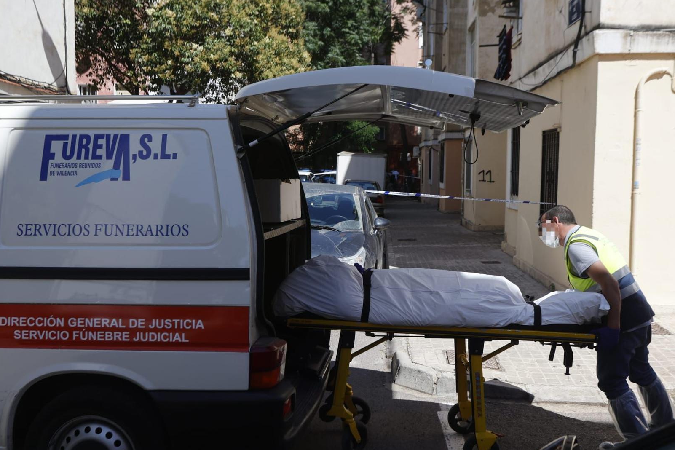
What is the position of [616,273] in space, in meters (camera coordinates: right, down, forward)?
(1.82, 0.32, 4.51)

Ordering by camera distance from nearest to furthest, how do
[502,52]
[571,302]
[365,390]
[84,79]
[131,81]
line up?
1. [571,302]
2. [365,390]
3. [502,52]
4. [131,81]
5. [84,79]

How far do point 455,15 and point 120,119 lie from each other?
24.5m

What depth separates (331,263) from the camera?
452cm

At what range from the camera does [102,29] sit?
18374 mm

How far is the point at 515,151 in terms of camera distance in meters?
13.7

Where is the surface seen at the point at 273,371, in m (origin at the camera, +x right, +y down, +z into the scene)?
(-0.33, 0.76, 3.59)

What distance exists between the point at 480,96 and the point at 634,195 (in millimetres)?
4882

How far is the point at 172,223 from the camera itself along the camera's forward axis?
353 cm

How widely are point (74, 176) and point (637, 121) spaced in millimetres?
7030

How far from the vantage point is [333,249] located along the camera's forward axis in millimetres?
8486

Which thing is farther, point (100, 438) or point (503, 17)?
point (503, 17)

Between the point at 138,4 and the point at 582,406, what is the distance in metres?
15.7

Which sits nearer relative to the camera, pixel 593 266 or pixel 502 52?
pixel 593 266

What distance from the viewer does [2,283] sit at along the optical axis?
355 centimetres

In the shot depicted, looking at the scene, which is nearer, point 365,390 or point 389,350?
point 365,390

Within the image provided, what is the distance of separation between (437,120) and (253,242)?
275cm

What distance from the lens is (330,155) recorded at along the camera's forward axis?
37672 millimetres

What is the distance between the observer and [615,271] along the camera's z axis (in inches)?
177

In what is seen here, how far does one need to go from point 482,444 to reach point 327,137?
101 ft

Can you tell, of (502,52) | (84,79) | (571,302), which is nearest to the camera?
(571,302)

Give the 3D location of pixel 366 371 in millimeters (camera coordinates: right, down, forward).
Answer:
(284, 1445, 6803)

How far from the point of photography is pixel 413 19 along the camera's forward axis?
44.7m
